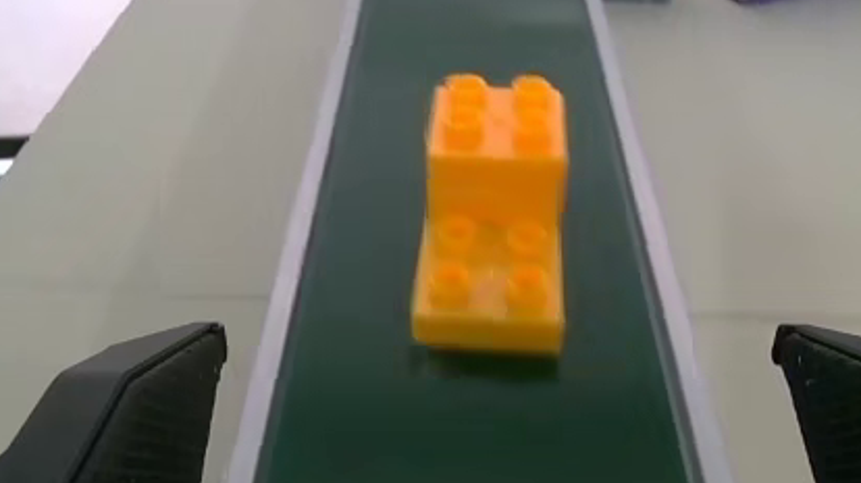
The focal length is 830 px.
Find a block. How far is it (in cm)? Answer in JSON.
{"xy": [491, 213], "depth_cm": 17.1}
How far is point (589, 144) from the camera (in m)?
0.228
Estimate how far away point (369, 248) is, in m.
0.191
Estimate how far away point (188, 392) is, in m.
0.090
